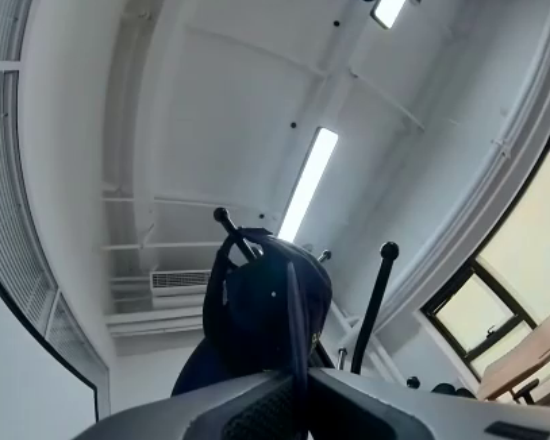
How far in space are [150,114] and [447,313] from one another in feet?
13.18

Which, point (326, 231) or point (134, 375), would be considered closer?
point (134, 375)

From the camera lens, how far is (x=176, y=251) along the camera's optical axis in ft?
7.45

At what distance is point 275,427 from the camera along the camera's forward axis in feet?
0.22

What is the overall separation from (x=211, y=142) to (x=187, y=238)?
1.06 meters

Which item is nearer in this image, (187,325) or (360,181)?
(187,325)

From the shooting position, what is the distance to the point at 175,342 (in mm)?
2023

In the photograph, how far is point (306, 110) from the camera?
6.804 feet

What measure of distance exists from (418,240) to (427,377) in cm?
184.9

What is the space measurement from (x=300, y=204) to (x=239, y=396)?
71.50 inches

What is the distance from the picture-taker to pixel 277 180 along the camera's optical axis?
93.17 inches

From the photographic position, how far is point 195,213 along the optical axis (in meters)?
2.21

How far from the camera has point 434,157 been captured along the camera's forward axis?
2195 millimetres

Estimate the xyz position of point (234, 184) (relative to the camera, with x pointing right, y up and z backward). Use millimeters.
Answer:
(-426, 382, -2219)

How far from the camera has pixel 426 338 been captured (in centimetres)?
191.8

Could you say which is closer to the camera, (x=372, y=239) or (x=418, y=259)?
(x=418, y=259)

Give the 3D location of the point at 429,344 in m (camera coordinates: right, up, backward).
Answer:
(1.992, -1.545, -1.854)

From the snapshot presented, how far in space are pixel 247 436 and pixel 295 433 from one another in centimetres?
3.8

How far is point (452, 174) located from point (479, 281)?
1.43 metres

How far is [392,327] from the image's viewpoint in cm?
235.6

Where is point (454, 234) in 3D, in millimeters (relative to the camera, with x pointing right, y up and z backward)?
(1932, -55, -1740)
